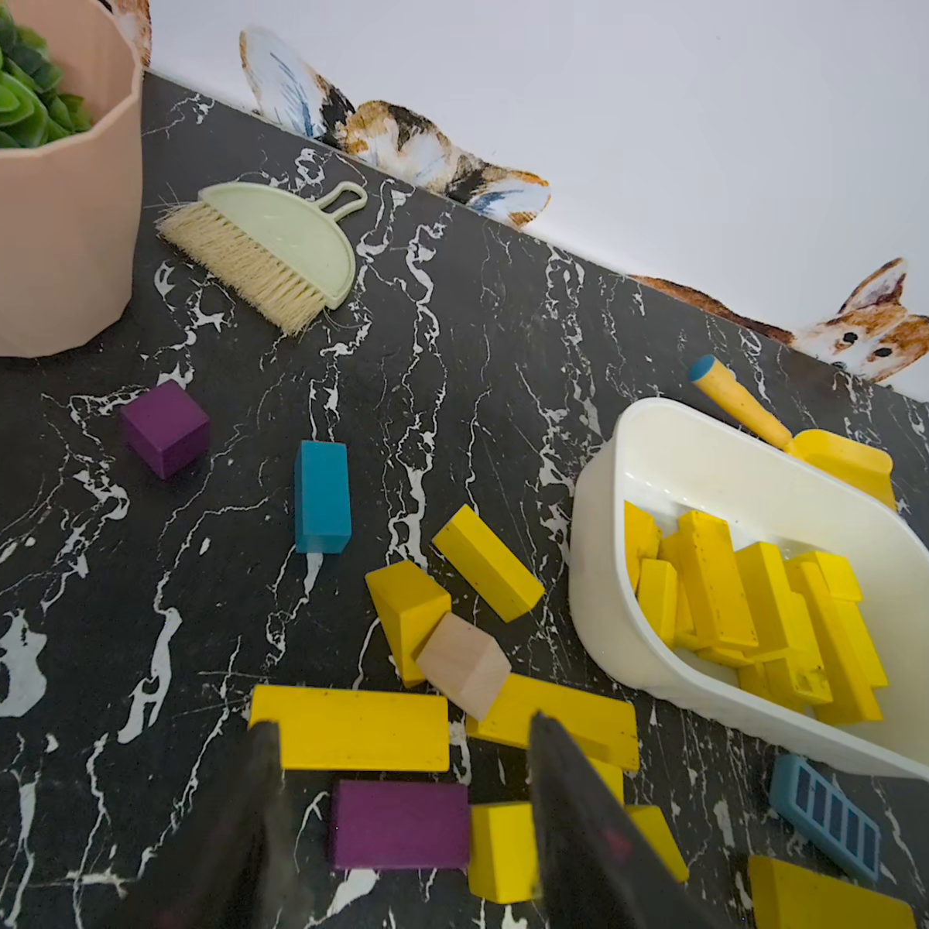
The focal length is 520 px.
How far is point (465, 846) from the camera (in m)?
0.22
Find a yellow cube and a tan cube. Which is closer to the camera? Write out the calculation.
Yellow cube: pixel (474, 550), depth ≈ 27.6 cm
Tan cube: pixel (463, 663), depth ≈ 23.5 cm
Compare the depths: 23.5 < 27.6
Answer: tan cube
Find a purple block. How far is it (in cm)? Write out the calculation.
Position in the image: (402, 824)
Opposite edges: (332, 825), (469, 825)
Size in pixels = 469 − 332 = 137 px
Actual size ≈ 5.9 cm
Distance = focal length × actual size / size in pixels = 520 × 5.9 / 137 = 22.4 cm
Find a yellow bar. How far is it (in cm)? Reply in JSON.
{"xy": [344, 730], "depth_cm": 22.7}
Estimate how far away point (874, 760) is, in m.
0.25
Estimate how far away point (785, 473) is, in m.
0.34
